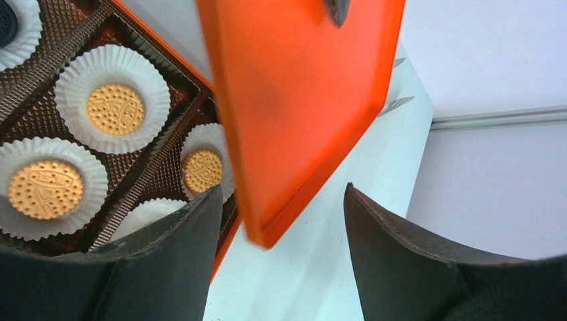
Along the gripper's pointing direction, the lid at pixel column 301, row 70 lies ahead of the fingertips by 12.0cm.
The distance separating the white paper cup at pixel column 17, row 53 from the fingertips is 23.5cm.
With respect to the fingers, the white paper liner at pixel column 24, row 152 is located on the left.
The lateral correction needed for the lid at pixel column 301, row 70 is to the right.
